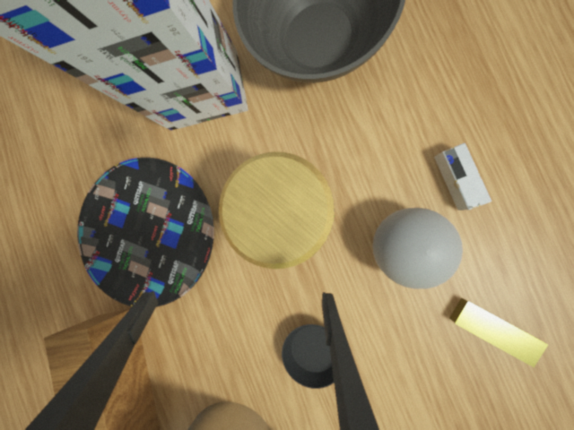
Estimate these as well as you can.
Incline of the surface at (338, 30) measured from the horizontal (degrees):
0°
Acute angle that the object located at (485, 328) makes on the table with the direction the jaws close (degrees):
29°
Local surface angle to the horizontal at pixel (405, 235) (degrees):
35°
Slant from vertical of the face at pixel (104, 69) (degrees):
0°
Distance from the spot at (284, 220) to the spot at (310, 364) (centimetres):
17.7 centimetres
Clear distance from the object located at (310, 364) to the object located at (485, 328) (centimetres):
10.0 centimetres
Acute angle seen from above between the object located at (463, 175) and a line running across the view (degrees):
68°
